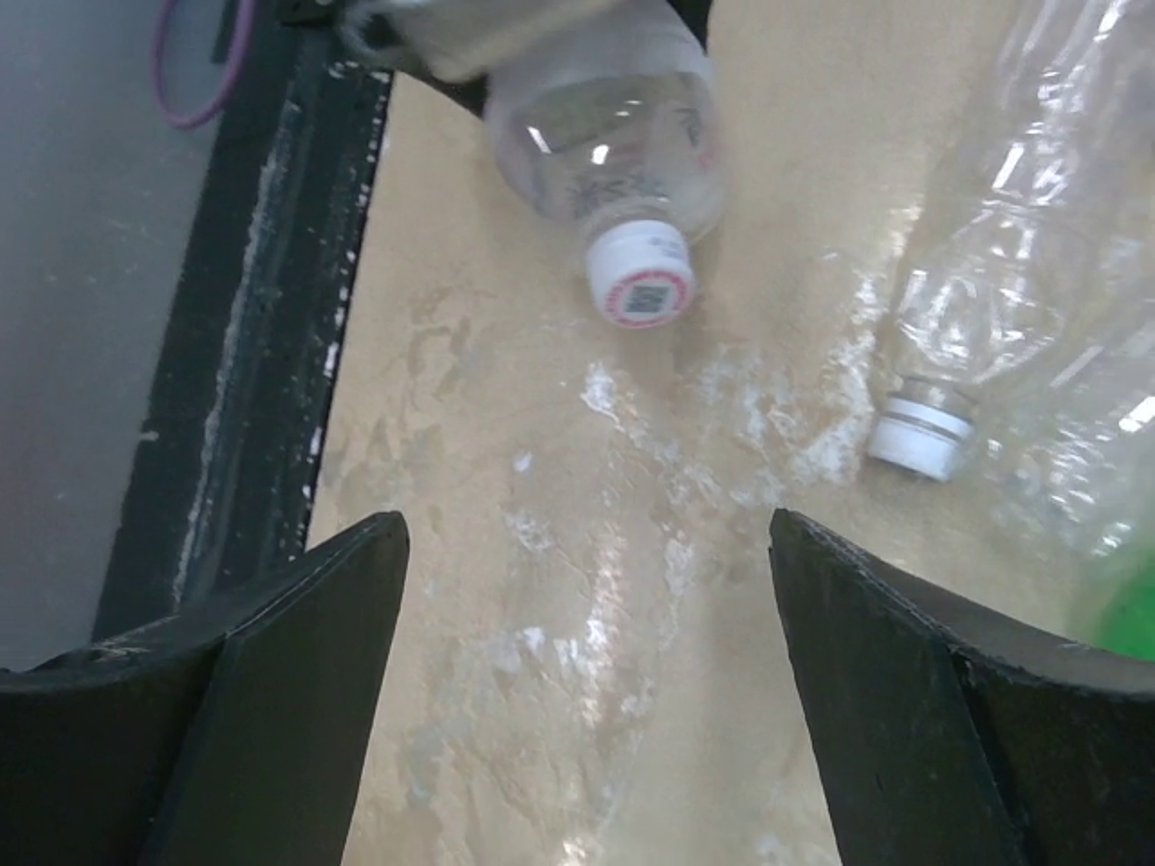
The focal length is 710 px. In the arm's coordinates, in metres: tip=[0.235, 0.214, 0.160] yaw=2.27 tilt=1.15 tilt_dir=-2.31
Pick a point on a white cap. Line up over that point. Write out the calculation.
White cap: pixel (924, 437)
Where the gripper would land: (690, 578)
Offset right in the image ~ 0.088 m
Offset up in the image ~ 0.045 m
Image right, in the arm's axes = (cos(yaw), sin(yaw)) = (cos(2.27), sin(2.27)) = (-0.644, 0.765)
Image up, in the arm's axes = (-sin(yaw), cos(yaw)) = (-0.765, -0.644)
Move = offset right * image right + offset up * image up = 0.088 * (-0.644, 0.765) + 0.045 * (-0.765, -0.644) = (-0.091, 0.038) m
Goal = tip + move = (0.235, 0.214) + (-0.091, 0.038) = (0.144, 0.252) m
Length of the move = sqrt((-0.091)**2 + 0.038**2) = 0.099 m
Lined up to begin with (within 0.02 m)? 0.099 >= 0.02, so no
